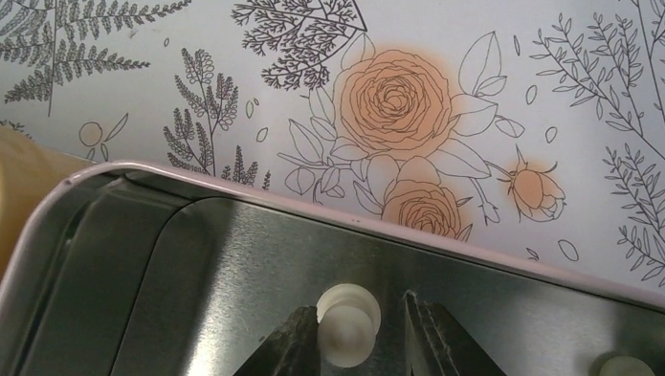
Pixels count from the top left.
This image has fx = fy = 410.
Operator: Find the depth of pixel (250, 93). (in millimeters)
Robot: Measured from the camera, pixel (250, 93) is 144 mm away.
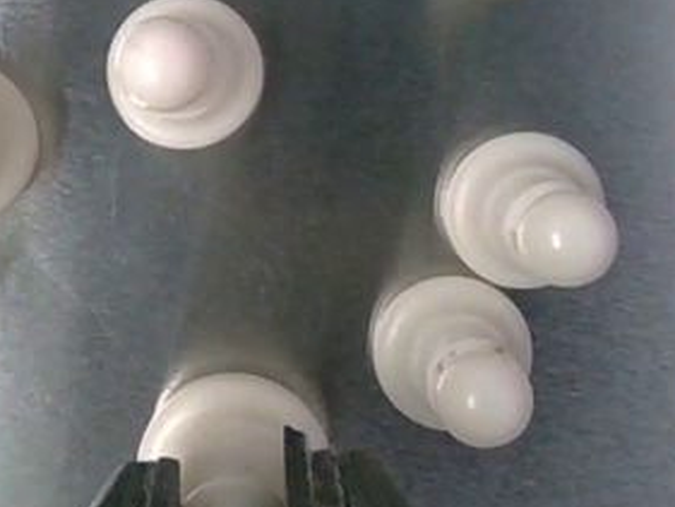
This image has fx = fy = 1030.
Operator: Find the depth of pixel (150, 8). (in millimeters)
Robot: Measured from the camera, pixel (150, 8) is 102 mm away.
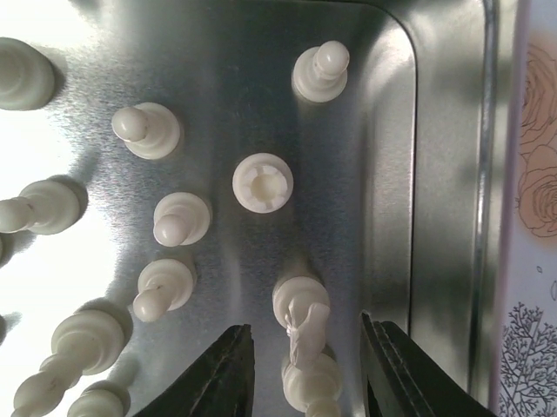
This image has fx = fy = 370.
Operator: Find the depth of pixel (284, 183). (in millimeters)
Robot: Measured from the camera, pixel (284, 183) is 91 mm away.
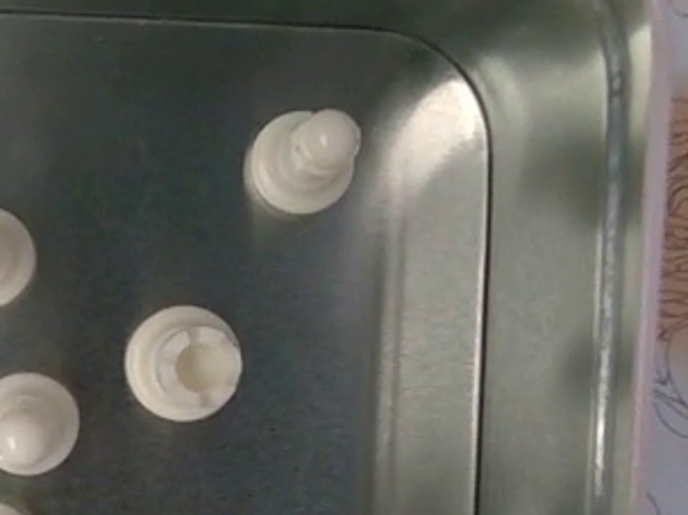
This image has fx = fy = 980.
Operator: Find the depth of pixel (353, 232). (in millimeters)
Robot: Measured from the camera, pixel (353, 232) is 163 mm away.
